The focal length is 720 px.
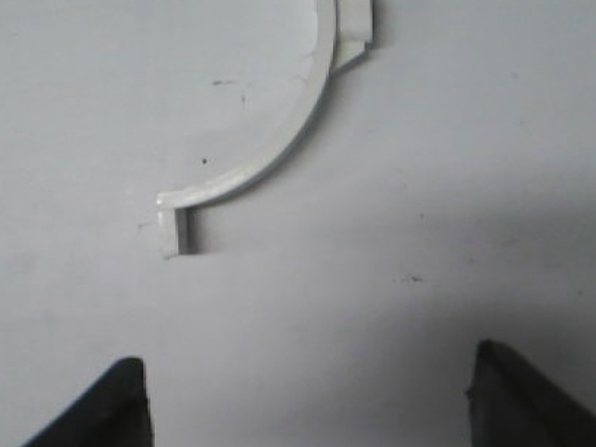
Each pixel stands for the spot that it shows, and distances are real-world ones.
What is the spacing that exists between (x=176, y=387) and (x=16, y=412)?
0.06 metres

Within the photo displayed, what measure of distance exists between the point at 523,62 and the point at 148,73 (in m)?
0.13

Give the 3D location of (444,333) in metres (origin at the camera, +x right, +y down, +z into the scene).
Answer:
(0.051, 0.038, 0.251)

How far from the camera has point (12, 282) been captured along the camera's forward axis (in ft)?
0.83

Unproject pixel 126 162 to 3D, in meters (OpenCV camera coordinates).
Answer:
(-0.060, -0.021, 0.254)

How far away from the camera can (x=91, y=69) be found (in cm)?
25.4

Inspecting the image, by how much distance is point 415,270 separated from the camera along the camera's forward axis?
0.25 m

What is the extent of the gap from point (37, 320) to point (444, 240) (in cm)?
14.5

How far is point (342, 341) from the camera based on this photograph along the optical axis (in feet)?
0.83

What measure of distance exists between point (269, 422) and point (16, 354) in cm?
9.1

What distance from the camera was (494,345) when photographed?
0.11m

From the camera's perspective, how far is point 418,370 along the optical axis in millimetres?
251

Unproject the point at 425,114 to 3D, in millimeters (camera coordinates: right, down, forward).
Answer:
(45, -38, 252)

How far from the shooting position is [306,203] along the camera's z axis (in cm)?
25.2

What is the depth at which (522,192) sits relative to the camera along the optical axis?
0.25 meters

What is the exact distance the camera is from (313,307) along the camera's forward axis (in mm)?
252

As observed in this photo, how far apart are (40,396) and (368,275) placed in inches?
4.79

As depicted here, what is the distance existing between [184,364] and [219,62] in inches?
4.21
